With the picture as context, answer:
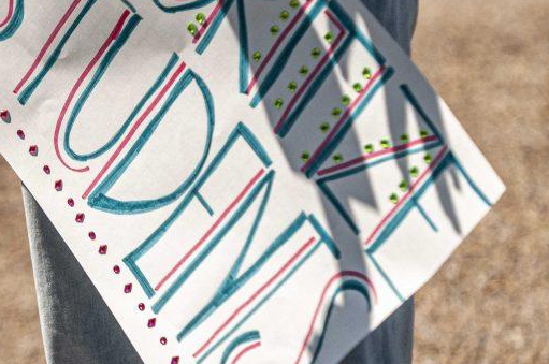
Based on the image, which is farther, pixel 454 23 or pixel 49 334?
pixel 454 23

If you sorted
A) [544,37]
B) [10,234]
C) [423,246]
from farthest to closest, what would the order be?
[544,37], [10,234], [423,246]

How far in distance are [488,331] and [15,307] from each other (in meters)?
1.52

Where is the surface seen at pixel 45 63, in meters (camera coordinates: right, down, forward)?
(-0.29, -0.15, 3.59)

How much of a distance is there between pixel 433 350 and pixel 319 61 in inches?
126

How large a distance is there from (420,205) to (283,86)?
9.1 inches

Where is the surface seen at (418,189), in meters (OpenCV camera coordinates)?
(0.17, 0.01, 3.40)

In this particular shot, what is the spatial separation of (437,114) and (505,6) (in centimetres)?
746

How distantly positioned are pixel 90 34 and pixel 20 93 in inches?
5.0

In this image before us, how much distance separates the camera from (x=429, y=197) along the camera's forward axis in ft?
11.2

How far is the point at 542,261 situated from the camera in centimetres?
727

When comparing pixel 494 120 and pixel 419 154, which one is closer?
pixel 419 154

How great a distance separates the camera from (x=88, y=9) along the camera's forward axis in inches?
140

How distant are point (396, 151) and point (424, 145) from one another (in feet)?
0.12

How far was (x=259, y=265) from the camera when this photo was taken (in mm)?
3487

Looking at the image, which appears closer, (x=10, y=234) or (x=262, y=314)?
(x=262, y=314)

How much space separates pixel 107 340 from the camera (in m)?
3.82

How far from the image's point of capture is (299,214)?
137 inches

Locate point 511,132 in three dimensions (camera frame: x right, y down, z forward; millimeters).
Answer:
(732, -153, 8800)

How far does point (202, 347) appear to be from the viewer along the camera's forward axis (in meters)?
3.49

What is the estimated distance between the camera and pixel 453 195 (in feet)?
11.1

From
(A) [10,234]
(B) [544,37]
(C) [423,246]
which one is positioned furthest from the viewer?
(B) [544,37]

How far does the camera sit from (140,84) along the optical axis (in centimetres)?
354
